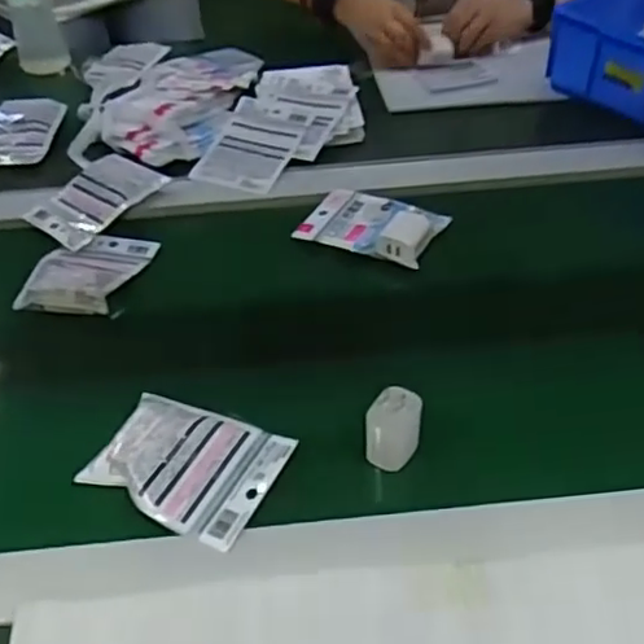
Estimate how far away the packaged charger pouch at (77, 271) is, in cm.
73.9
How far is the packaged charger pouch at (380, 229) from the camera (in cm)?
76.6
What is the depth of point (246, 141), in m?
0.874
